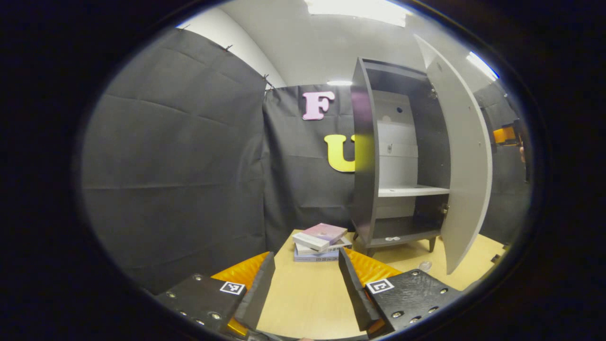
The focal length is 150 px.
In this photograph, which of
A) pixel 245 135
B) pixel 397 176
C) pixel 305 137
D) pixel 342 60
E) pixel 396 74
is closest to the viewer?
pixel 396 74

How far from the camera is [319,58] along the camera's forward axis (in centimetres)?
196.6

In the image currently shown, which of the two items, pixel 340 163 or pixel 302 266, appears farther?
pixel 340 163

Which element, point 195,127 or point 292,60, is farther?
point 292,60

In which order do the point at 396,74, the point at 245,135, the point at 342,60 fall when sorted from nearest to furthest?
the point at 396,74
the point at 245,135
the point at 342,60

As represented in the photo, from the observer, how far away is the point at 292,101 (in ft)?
4.04

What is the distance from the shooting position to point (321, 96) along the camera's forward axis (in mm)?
1220

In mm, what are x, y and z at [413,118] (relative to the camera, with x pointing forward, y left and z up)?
(677, -679, 367)

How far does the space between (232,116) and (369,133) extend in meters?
0.81

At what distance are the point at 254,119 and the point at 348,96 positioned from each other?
0.86 metres

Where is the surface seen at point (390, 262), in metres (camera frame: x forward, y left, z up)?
(0.442, -0.372, -0.433)

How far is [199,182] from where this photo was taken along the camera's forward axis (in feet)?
2.00

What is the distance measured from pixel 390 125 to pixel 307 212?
858mm

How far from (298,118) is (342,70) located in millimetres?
2248

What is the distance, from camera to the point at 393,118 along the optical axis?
0.70 meters

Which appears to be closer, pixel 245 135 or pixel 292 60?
pixel 245 135

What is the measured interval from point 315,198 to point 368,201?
1.940 ft

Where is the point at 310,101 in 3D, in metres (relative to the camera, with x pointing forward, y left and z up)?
(1.233, -0.078, 0.723)

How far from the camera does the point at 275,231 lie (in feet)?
3.62

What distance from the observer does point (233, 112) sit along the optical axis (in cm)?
85.5

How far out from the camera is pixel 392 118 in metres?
0.71

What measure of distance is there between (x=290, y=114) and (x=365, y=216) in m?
1.06

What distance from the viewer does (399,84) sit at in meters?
0.55
